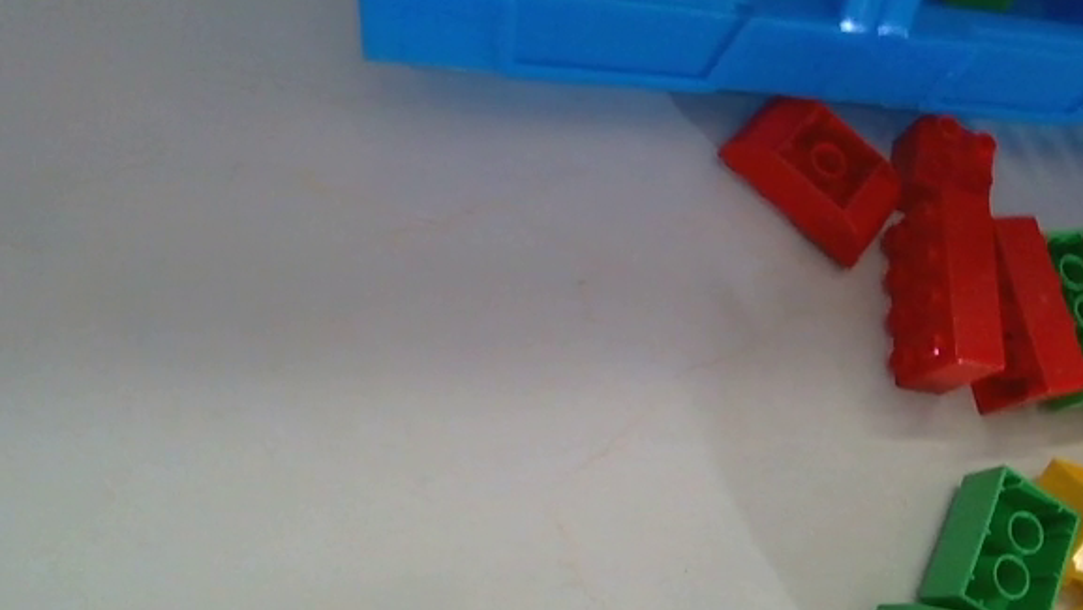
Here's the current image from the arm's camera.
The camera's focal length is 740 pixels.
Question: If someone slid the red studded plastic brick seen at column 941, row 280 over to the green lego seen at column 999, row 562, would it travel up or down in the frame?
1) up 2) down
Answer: 2

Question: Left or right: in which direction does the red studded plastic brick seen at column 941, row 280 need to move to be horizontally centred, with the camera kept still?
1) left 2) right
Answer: 1

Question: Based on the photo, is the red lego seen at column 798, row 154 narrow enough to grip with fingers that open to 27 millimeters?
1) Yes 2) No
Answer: 2

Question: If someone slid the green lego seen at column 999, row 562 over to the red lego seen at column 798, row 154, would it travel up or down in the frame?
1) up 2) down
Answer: 1

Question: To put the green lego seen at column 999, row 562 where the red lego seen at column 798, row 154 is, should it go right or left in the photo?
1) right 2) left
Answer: 2

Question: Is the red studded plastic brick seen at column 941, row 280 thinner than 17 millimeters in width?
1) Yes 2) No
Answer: 2

